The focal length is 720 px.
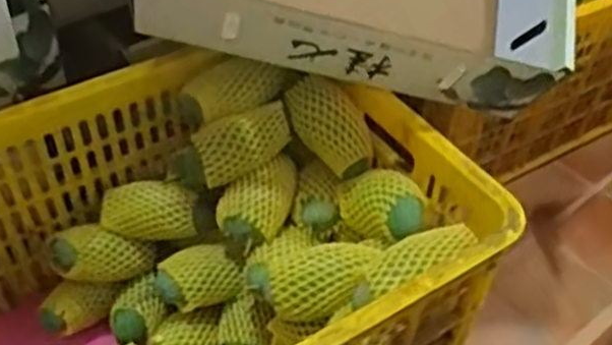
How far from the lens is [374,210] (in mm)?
768

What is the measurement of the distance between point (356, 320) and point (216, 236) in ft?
1.099

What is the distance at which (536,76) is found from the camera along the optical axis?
2.510ft

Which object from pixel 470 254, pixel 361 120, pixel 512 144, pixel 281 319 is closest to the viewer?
pixel 470 254

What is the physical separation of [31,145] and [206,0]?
0.264m

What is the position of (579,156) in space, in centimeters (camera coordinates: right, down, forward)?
(47.4, -2.6, 125.3)

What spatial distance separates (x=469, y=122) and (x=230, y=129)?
1.214ft

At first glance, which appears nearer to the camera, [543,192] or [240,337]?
[240,337]

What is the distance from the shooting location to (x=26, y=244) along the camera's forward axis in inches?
34.04

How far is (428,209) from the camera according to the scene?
78.5cm

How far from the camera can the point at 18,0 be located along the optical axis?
82.2 cm

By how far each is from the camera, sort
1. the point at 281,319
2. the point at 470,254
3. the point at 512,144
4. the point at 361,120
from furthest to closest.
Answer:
the point at 512,144 > the point at 361,120 > the point at 281,319 > the point at 470,254

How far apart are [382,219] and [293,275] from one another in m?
0.113

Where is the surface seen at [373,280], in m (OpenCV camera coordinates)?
(0.064, 0.103, 0.679)

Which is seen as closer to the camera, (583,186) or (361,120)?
(361,120)

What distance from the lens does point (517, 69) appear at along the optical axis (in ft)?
2.432

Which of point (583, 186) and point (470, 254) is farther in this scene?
point (583, 186)

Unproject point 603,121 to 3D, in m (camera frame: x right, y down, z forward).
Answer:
(0.518, -0.086, 1.267)

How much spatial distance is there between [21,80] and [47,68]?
0.033 metres

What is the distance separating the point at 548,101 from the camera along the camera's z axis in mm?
1082

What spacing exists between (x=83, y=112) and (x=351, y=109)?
29.5 centimetres

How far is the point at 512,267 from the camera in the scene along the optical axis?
1057mm

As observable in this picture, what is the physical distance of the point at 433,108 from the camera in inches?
38.88
